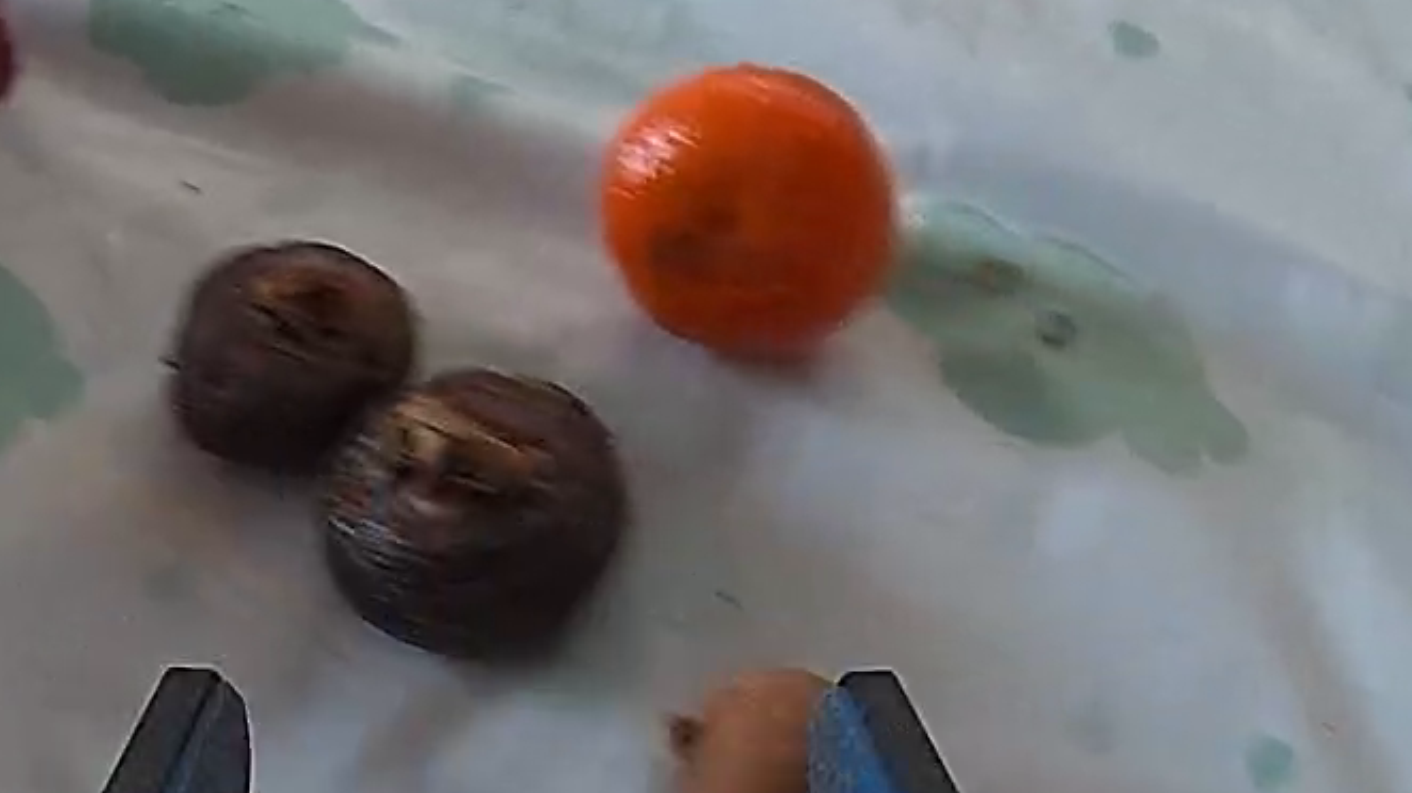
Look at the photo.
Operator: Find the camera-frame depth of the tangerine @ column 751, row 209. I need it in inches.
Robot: 7.0
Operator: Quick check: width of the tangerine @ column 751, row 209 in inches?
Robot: 1.6
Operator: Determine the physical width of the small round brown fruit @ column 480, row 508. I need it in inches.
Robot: 1.5
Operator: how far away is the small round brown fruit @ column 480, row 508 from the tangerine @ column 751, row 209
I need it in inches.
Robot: 2.2
